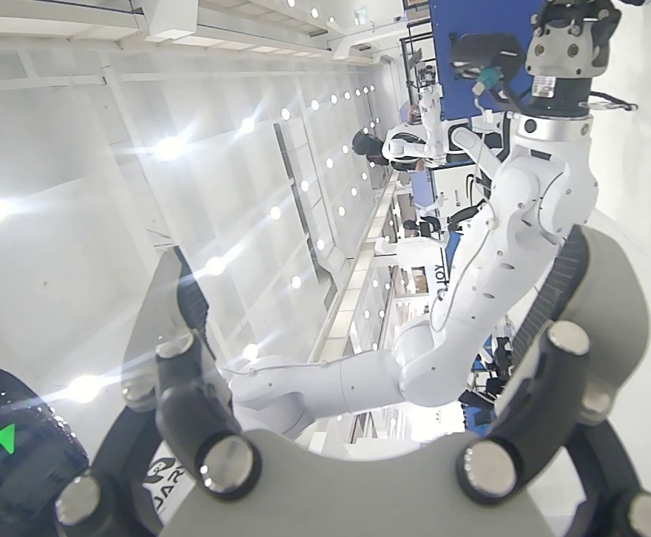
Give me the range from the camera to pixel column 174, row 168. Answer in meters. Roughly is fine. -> I'd say 4.3m.
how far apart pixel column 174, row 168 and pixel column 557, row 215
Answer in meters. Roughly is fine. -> Around 4.6m.
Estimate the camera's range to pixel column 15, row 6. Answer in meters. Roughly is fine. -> It's about 2.9m away.
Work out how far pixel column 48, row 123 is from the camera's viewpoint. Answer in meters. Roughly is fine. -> Estimated at 3.4m.
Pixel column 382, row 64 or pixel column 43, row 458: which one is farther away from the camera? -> Pixel column 382, row 64 is farther.
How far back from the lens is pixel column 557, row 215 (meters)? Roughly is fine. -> 0.4m or so.
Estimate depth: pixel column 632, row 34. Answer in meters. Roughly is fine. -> About 0.4m from the camera.
